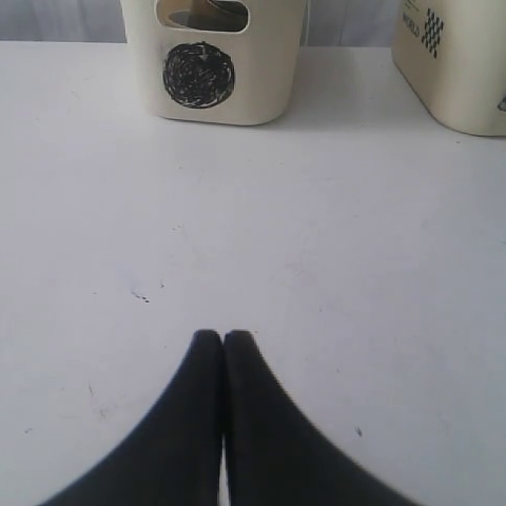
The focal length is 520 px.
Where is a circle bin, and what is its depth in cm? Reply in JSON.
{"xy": [215, 60], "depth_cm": 45.3}
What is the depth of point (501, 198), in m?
0.423
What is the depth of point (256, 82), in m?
0.469
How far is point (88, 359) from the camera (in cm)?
29.0
